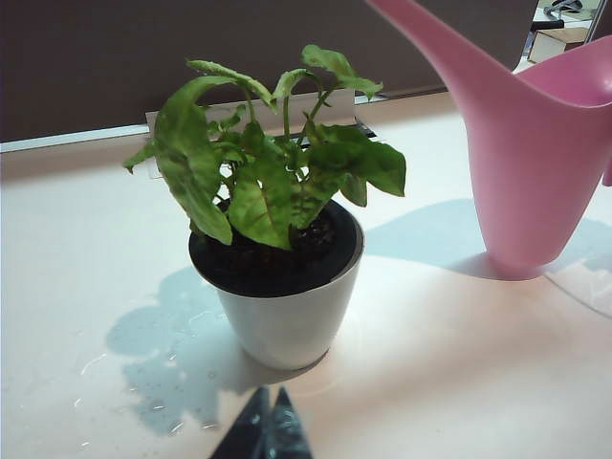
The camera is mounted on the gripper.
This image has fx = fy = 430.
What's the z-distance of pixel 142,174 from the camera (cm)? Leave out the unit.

65.7

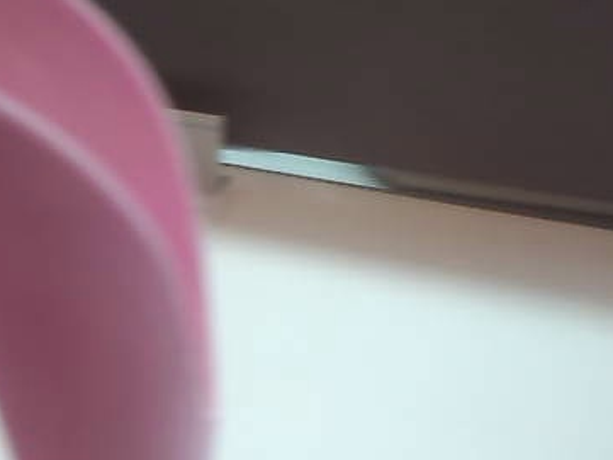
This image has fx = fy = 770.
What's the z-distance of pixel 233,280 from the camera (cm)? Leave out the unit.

43.8

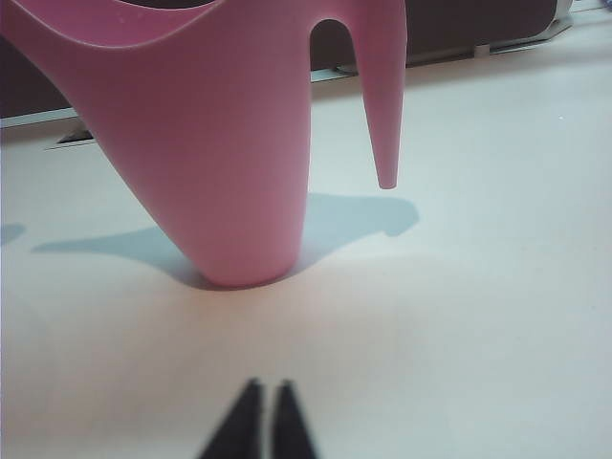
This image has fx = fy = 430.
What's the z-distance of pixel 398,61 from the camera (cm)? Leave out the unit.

26.1

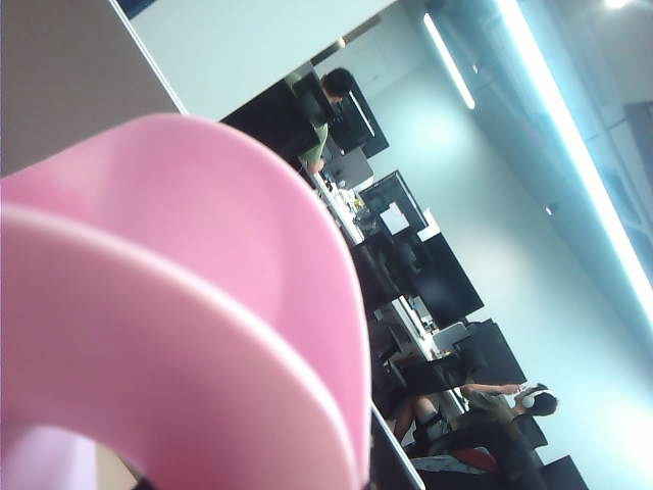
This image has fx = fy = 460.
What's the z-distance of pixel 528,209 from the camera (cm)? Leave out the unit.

504.5

